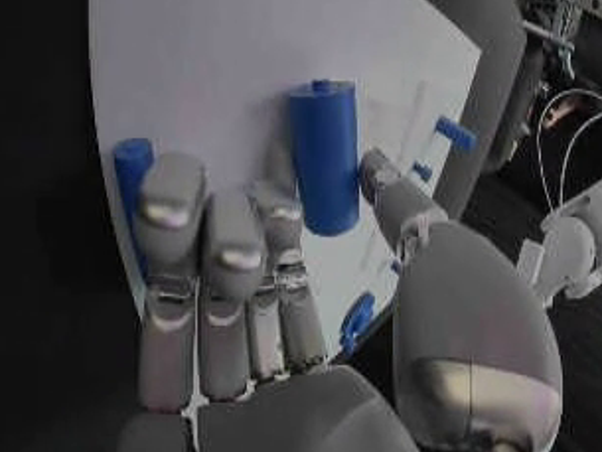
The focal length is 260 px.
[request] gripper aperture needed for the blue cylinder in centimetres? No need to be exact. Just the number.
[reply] 3
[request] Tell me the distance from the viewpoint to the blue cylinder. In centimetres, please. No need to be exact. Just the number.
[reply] 13
